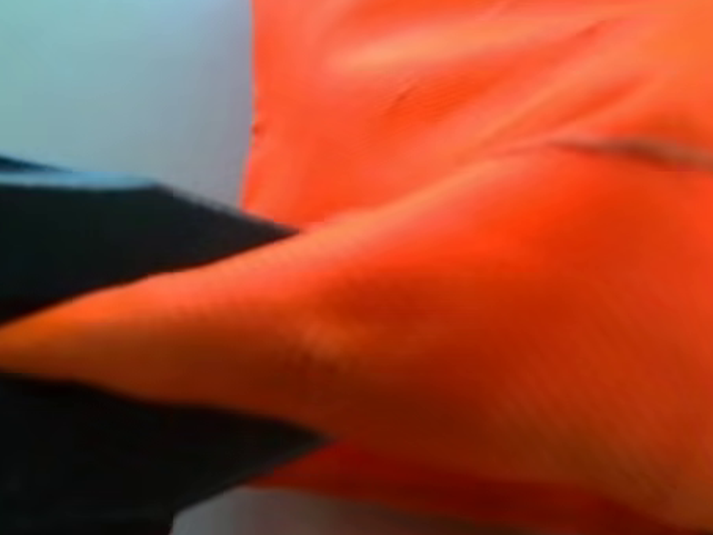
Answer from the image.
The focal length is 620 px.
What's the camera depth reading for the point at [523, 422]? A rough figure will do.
About 7 cm.
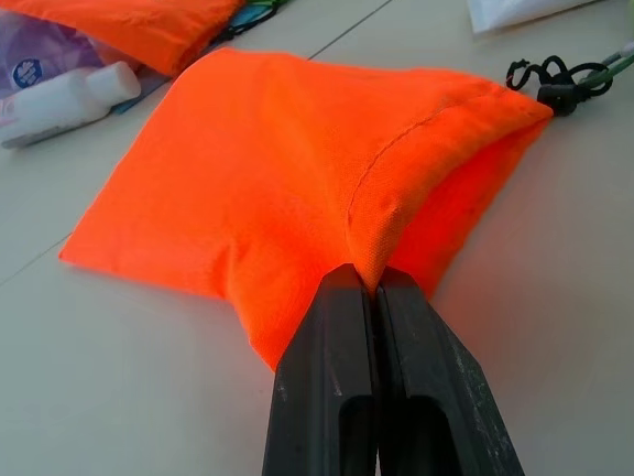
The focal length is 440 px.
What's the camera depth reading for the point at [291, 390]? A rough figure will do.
About 6 cm.
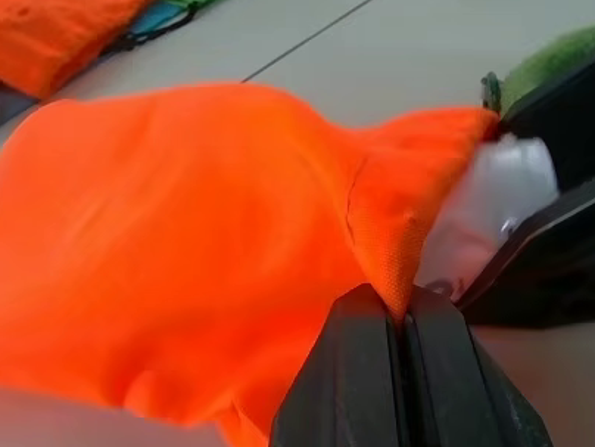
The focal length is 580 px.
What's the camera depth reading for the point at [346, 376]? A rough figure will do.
About 7 cm.
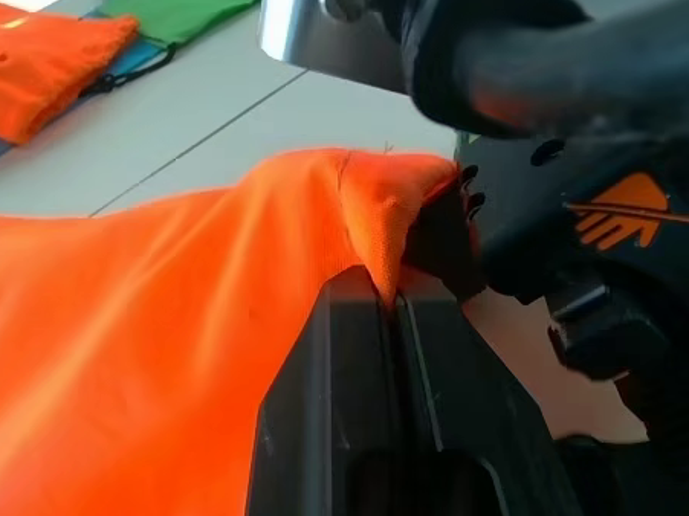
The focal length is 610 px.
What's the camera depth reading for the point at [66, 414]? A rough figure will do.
About 13 cm.
